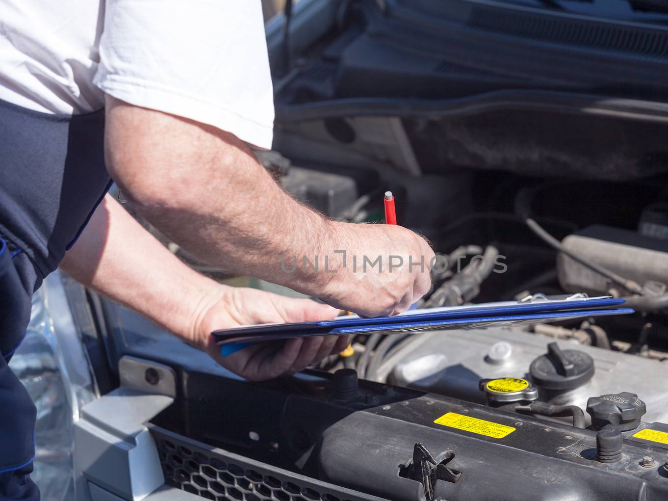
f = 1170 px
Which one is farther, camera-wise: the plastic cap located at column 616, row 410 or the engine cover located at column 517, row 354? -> the engine cover
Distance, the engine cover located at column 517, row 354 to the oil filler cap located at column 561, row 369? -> ~0.100 m
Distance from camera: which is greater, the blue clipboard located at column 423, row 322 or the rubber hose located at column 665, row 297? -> the rubber hose
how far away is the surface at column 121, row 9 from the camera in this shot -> ~0.819 m
